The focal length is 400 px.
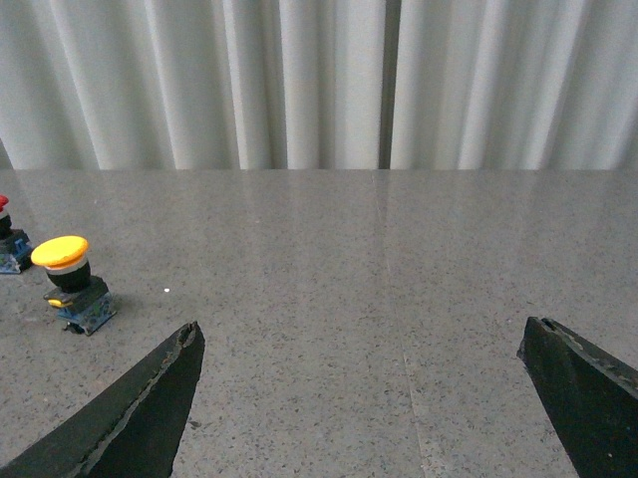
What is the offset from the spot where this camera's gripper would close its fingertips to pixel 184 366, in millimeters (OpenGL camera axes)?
(-38, -5, 13)

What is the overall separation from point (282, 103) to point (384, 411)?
1.768 feet

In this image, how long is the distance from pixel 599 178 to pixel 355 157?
0.393m

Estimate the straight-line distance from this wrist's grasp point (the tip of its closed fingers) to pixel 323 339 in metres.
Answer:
0.232

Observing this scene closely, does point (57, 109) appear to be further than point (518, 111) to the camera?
Yes

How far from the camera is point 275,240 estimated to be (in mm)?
466

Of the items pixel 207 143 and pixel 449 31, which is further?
pixel 207 143

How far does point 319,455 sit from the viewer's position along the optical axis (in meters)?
0.239

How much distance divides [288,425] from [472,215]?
375 millimetres

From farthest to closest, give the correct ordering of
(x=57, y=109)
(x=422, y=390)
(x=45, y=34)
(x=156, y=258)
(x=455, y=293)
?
1. (x=57, y=109)
2. (x=45, y=34)
3. (x=156, y=258)
4. (x=455, y=293)
5. (x=422, y=390)

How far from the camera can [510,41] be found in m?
0.586

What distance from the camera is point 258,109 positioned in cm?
66.2

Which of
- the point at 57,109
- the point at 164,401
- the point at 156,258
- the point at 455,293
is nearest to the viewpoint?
the point at 164,401

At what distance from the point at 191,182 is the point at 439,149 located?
0.420 m

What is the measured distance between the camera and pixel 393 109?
2.151 ft

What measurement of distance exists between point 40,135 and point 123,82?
18.7 cm

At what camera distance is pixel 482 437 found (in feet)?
0.812

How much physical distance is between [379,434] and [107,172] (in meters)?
0.637

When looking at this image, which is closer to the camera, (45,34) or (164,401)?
(164,401)

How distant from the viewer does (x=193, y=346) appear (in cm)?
9.4

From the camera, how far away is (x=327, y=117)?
0.676m

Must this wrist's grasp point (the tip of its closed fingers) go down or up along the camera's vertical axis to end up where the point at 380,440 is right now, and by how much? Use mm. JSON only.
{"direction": "down", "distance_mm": 101}

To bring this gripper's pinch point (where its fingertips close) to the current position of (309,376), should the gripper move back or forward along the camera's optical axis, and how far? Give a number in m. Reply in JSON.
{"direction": "forward", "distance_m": 0.190}

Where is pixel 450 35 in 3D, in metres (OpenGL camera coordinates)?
(0.198, 0.316, -0.595)

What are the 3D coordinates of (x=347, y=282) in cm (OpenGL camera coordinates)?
(2.8, -3.8, -39.3)

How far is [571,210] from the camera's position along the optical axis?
52.9 centimetres

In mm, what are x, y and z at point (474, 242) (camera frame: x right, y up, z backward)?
(179, 1, -458)
